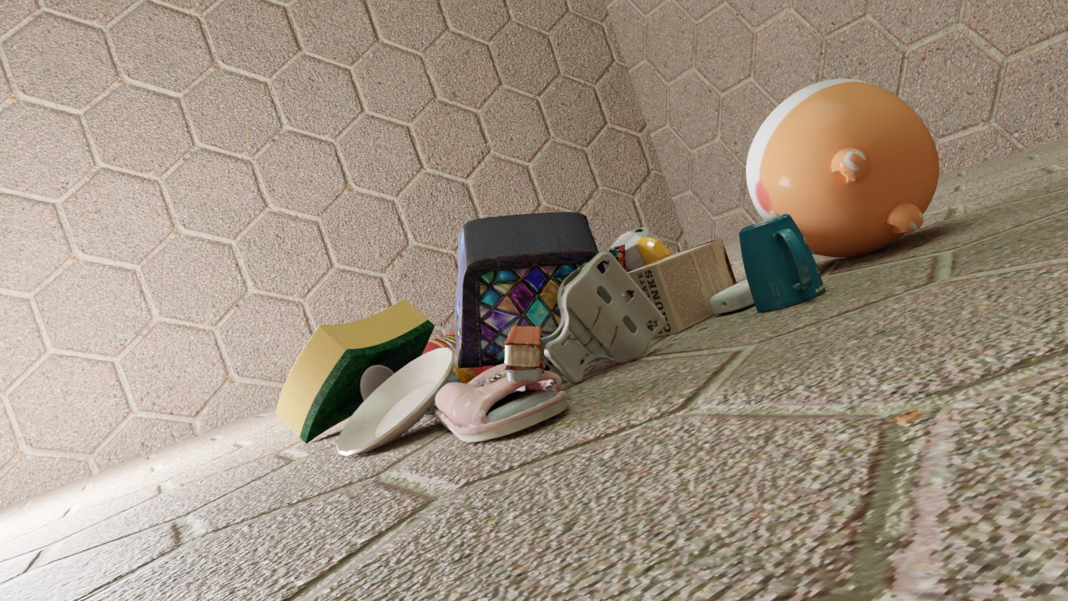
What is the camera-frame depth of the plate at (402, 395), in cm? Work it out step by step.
Opposite edges: (339, 454), (454, 355)
Physical size across the view ≈ 19.2 cm
Size in the image = sqrt((454 - 339)^2 + (454 - 355)^2) = 152 px
Focal length ≈ 770 px
Distance from the camera = focal length * physical size / size in the image = 770 * 19.2 / 152 = 97.3 cm
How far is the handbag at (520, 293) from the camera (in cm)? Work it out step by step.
Opposite edges: (500, 215), (500, 363)
Physical size across the view ≈ 19.5 cm
Size in the image = 363 - 215 = 148 px
Distance from the camera = focal length * physical size / size in the image = 770 * 19.5 / 148 = 101.5 cm
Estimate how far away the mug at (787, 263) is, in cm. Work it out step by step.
Opposite edges: (765, 220), (793, 305)
Physical size across the view ≈ 10.7 cm
Size in the image = sqrt((793 - 765)^2 + (305 - 220)^2) = 89 px
Distance from the camera = focal length * physical size / size in the image = 770 * 10.7 / 89 = 92.6 cm
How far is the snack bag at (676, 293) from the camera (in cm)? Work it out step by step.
Opposite edges: (633, 279), (723, 244)
Physical size across the view ≈ 13.9 cm
Size in the image = sqrt((723 - 633)^2 + (279 - 244)^2) = 97 px
Distance from the camera = focal length * physical size / size in the image = 770 * 13.9 / 97 = 110.3 cm
